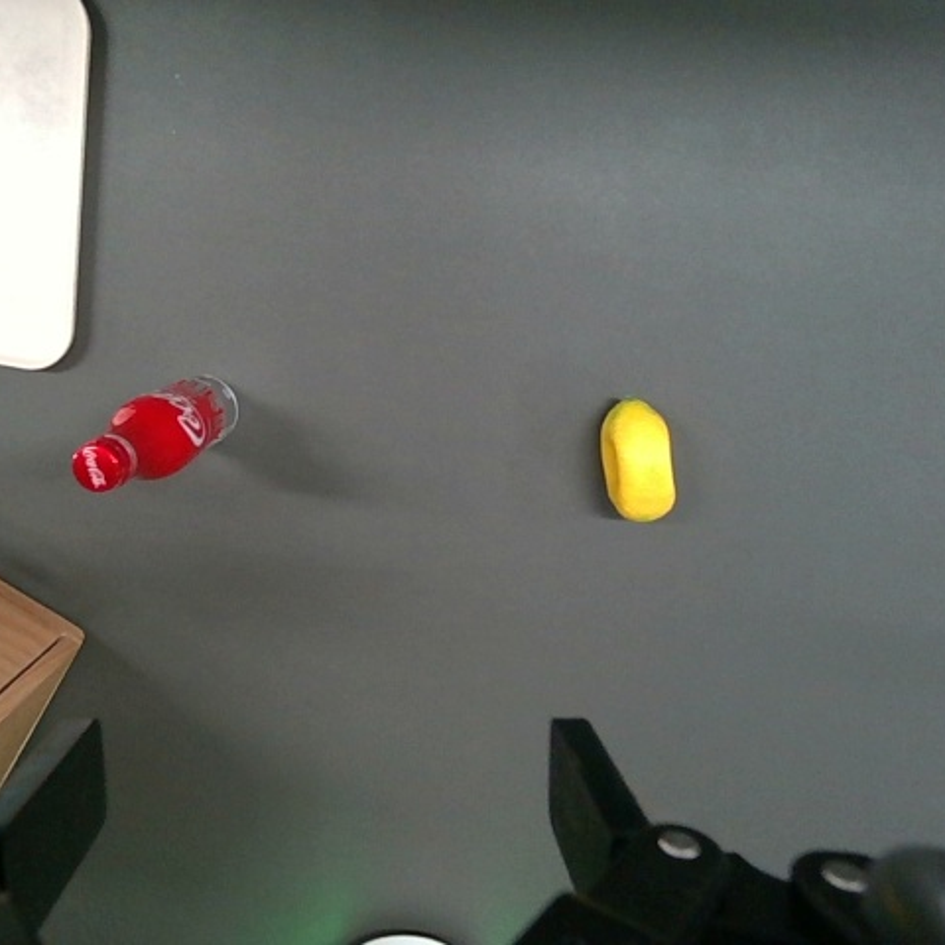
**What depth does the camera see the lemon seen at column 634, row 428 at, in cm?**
around 50.4cm

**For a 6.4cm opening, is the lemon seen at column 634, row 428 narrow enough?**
yes

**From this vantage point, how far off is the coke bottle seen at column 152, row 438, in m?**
around 0.435m

